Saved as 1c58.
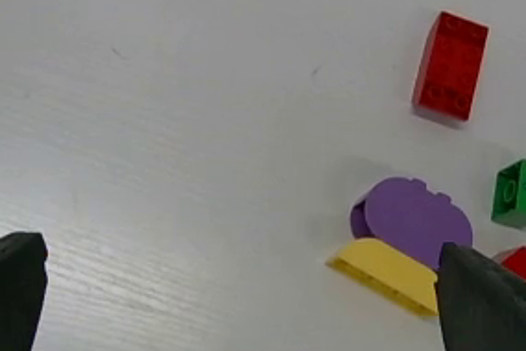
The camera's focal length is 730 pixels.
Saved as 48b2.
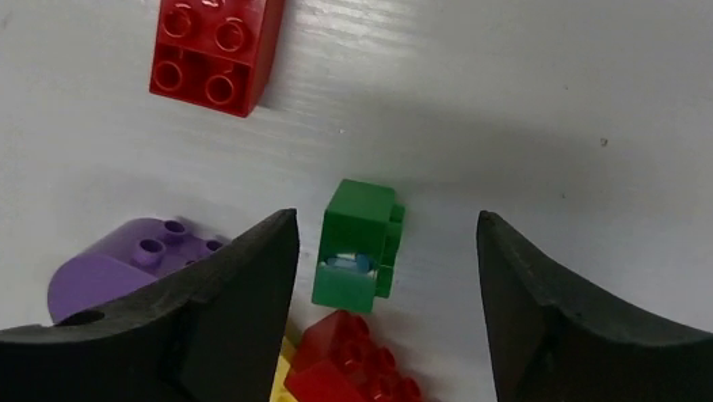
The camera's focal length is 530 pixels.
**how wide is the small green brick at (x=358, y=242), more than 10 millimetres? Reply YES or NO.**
YES

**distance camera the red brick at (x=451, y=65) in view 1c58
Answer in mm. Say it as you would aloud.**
Four hundred thirty-one millimetres

